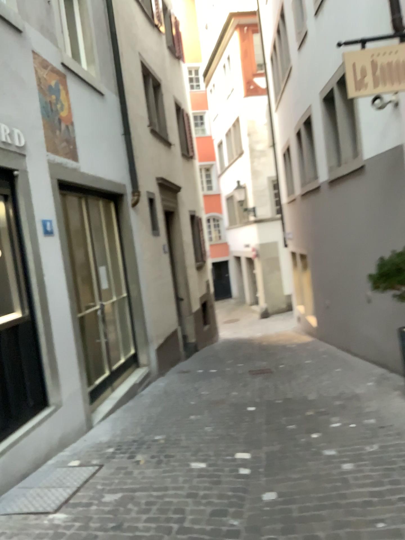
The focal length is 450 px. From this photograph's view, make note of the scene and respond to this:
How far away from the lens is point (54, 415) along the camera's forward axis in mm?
3867

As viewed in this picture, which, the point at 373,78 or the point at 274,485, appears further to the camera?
the point at 373,78

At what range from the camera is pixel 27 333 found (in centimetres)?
374

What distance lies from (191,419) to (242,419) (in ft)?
1.65

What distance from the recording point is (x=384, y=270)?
423cm

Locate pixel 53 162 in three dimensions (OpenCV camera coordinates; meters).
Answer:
(-1.44, -0.99, 4.39)

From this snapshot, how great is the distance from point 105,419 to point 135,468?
147cm

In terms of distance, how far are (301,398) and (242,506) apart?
2251mm

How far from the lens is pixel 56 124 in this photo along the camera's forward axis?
455 cm

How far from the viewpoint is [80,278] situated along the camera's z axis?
477cm

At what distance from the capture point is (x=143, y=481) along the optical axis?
310cm

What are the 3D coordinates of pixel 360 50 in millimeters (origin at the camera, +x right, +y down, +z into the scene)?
(1385, -1857, 3938)

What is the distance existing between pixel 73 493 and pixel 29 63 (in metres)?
3.52

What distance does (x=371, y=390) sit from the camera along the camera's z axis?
15.5 ft

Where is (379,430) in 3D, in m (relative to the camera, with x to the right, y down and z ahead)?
(1.39, 1.30, 3.53)

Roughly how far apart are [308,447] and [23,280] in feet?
8.77

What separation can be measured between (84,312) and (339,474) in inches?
114

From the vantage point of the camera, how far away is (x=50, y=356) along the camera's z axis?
3982 mm

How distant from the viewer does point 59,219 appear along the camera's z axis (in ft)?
14.4
